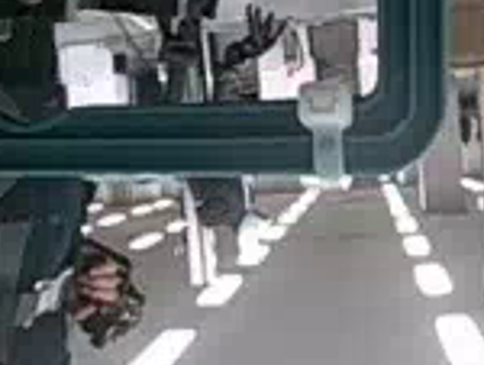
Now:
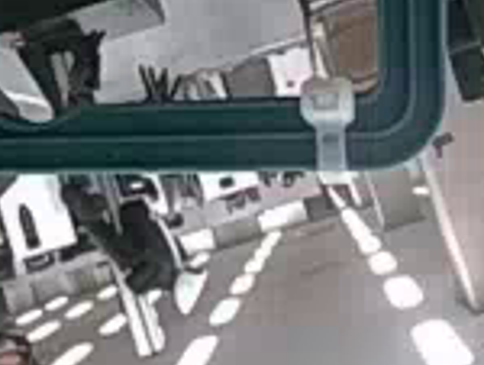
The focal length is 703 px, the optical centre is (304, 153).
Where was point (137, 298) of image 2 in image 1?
[201, 230]
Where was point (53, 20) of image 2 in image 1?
out of view
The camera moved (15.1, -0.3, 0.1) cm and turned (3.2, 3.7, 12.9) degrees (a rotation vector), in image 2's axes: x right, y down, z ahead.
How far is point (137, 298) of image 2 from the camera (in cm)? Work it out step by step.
In image 1: (201, 230)
Lens distortion: small
With the camera's turn undone = (201, 230) rotated by (-3.2, -3.7, -12.9) degrees = (178, 297)
Disparity in x = 178 - 137 = 41 px
Pixels from centre = 178 - 304 = -126 px
Depth = (focal length * move right - pixels from centre * move ahead) / disparity = (703 * 15.1 - (-126) * 0.1) / 41 = (10615.3 - (-12.6)) / 41 = 10627.9 / 41 = 259.2 cm
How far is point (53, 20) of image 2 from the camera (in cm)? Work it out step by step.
In image 1: out of view, so can't triangulate
Estimated depth: about 246.7 cm
